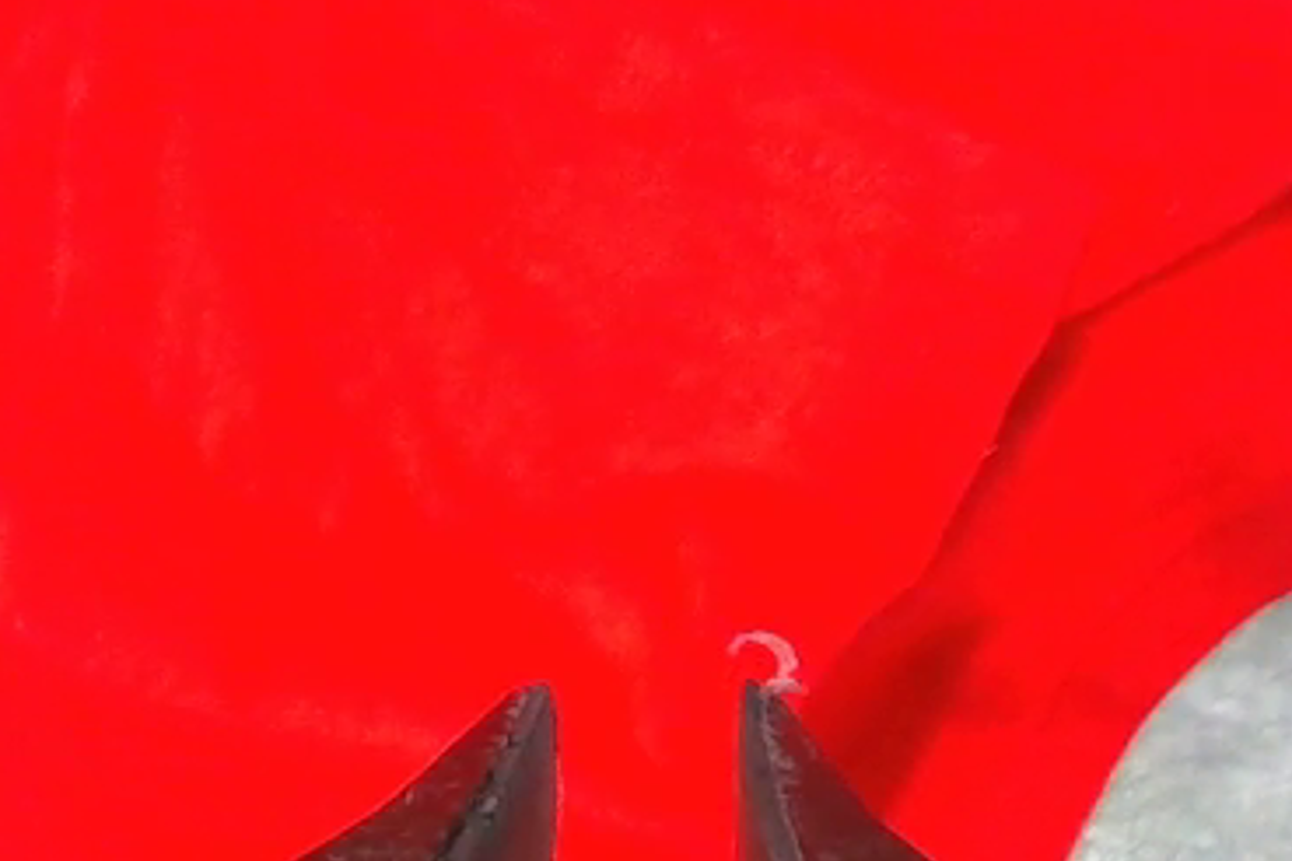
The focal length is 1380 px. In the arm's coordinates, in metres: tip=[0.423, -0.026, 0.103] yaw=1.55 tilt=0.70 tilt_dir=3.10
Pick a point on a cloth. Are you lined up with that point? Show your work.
Cloth: at (246, 246)
Spot straight below the gripper: (654, 578)
Error right in the picture ≈ -0.065 m
Error up in the picture ≈ 0.055 m
Picture right, in the arm's axes = (cos(yaw), sin(yaw)) = (cos(1.55), sin(1.55)) = (0.021, 1.000)
Picture up, in the arm's axes = (-sin(yaw), cos(yaw)) = (-1.000, 0.021)
Move = error right * picture right + error up * picture up = -0.065 * (0.021, 1.000) + 0.055 * (-1.000, 0.021) = (-0.056, -0.064) m
Goal = tip + move = (0.423, -0.026) + (-0.056, -0.064) = (0.367, -0.090) m
Distance to move = sqrt((-0.056)^2 + (-0.064)^2) = 0.085 m
Lined up (within 0.02 m)? 0.085 >= 0.02, so no
